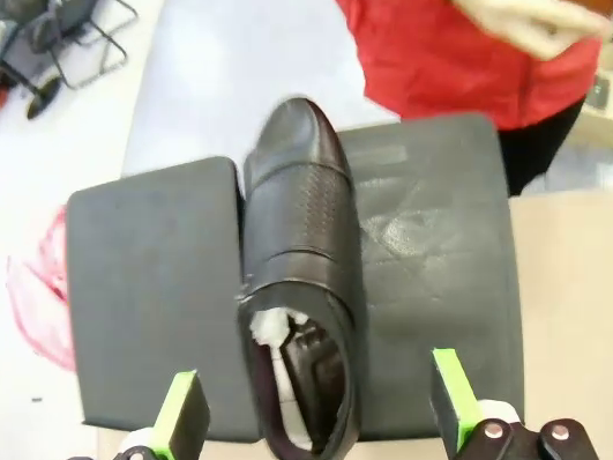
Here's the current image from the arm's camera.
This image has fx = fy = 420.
Prompt: Quick one: point (x=44, y=247) nearer the lens than point (x=525, y=445)?
(a) Yes (b) No
Response: b

Prompt: does point (x=338, y=182) sit further than 50 centimetres away from the lens
(a) Yes (b) No
Response: b

Prompt: Say the depth of point (x=612, y=93).
(a) 513.2 centimetres (b) 1118.8 centimetres (c) 108.0 centimetres (d) 235.4 centimetres
Response: c

Prompt: How far off is point (x=274, y=447) from whoever took this picture?
(a) 24.1 centimetres (b) 12.2 centimetres
Response: a

Prompt: please estimate depth for point (x=427, y=265)
(a) 2.9 centimetres (b) 30.5 centimetres (c) 14.0 centimetres (d) 6.4 centimetres
Response: b

Prompt: What's the depth to point (x=389, y=216)?
(a) 65.3 centimetres (b) 135.4 centimetres (c) 31.5 centimetres
Response: c

